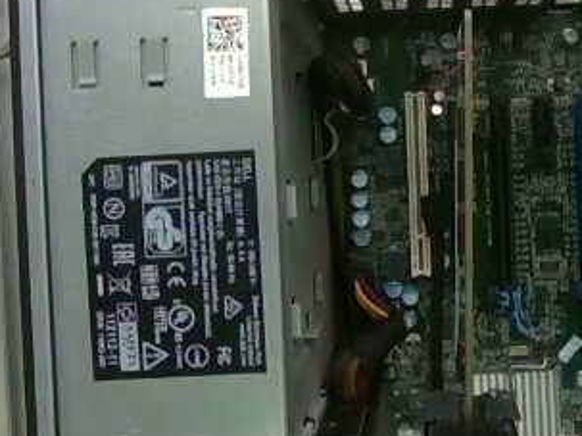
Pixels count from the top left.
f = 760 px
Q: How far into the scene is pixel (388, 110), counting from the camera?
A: Approx. 348 millimeters.
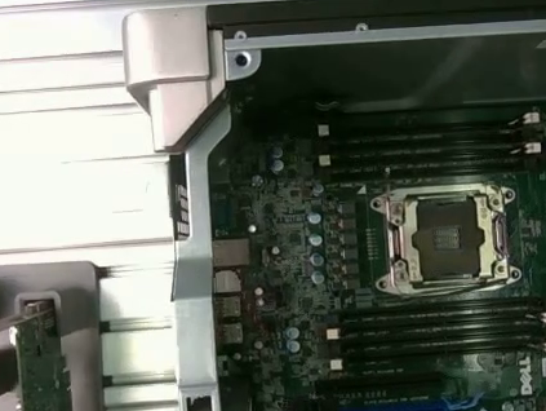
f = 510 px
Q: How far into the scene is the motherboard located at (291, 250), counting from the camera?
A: Approx. 351 millimeters.
